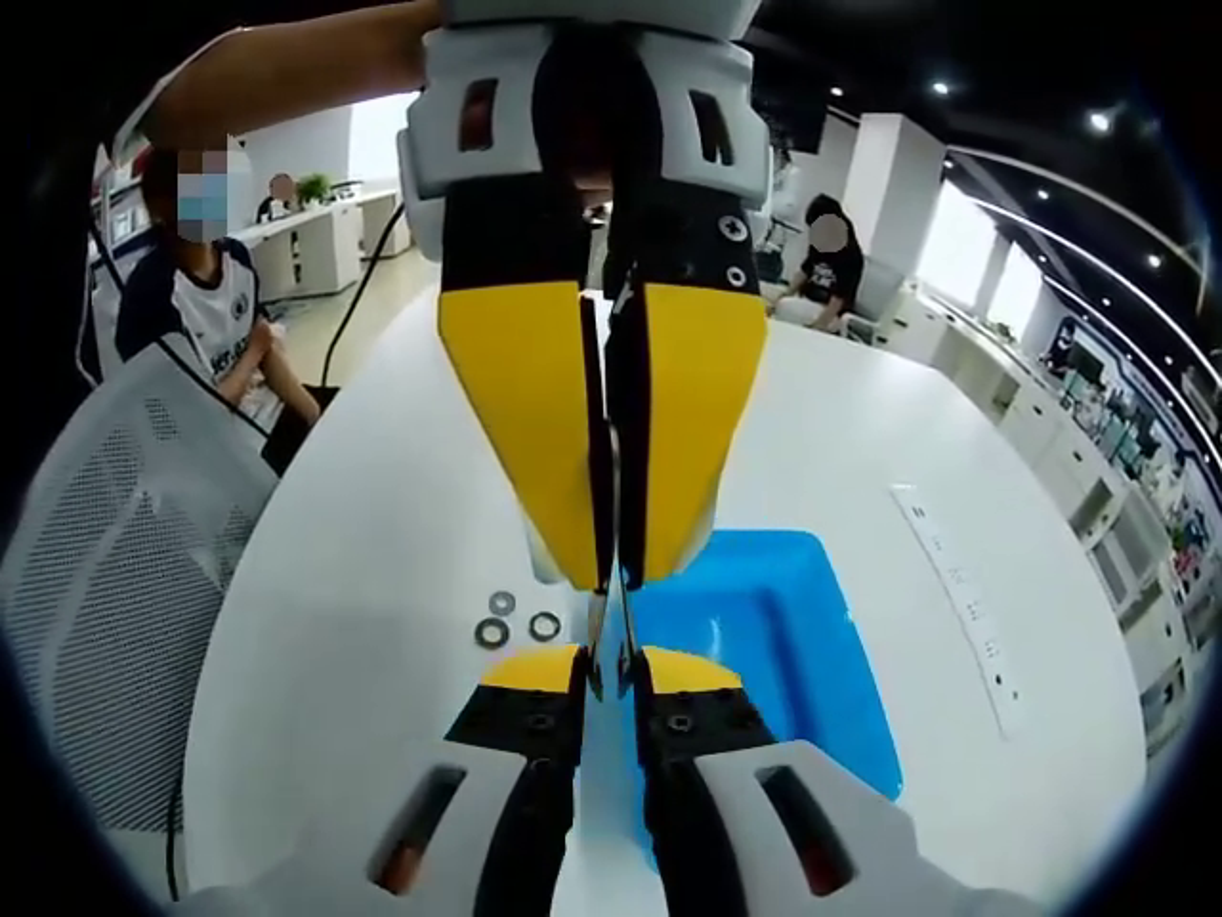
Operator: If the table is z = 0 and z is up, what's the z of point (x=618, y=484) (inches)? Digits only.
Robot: 6.5
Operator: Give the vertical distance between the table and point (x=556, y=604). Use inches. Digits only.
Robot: 0.0
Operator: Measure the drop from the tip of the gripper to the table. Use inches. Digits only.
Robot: 3.3
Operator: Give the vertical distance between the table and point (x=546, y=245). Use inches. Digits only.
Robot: 7.8
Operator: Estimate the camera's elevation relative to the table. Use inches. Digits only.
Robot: 8.3
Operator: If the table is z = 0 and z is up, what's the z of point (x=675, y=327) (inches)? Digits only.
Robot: 7.4
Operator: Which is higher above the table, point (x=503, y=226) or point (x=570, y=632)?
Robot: point (x=503, y=226)
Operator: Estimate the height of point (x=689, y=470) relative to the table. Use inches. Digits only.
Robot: 6.8
